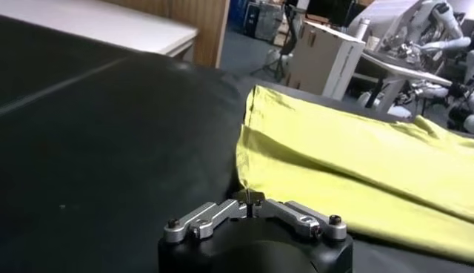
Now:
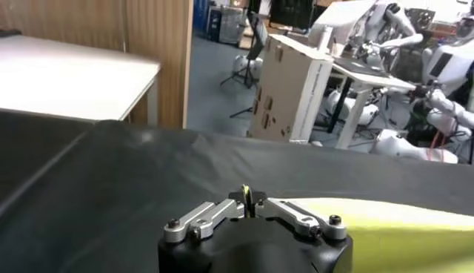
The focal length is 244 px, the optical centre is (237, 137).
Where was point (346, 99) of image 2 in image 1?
[377, 99]
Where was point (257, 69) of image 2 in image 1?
[288, 64]
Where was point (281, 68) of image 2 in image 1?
[311, 53]
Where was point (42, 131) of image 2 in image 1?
[99, 49]
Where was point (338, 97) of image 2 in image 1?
[368, 97]
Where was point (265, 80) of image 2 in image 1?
[295, 66]
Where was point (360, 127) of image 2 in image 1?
hidden
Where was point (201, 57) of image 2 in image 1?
[234, 49]
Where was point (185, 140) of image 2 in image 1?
[216, 75]
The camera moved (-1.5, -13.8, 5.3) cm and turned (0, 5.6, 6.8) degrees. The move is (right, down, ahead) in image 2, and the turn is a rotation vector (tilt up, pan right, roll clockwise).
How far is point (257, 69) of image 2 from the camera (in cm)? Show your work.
Match in image 1: (288, 64)
Lens distortion: small
Without the rotation = (288, 64) rotated by (0, -5.6, -6.8) degrees = (255, 61)
Parallax in y = 61 - 69 = -8 px, too small to triangulate
Estimated depth ≈ 372.5 cm
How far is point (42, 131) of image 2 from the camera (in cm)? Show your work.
Match in image 1: (99, 49)
Lens distortion: small
Without the rotation = (99, 49) rotated by (0, -5.6, -6.8) degrees = (55, 63)
Parallax in y = 63 - 131 = -68 px
Pixels from centre = 63 - 137 = -74 px
Depth = (focal length * move down - pixels from centre * move ahead) / parallax = (244 * (-13.8) - (-74) * 5.3) / (-68) = (-3367.2 - (-392.2)) / (-68) = -2975 / (-68) = 43.8 cm
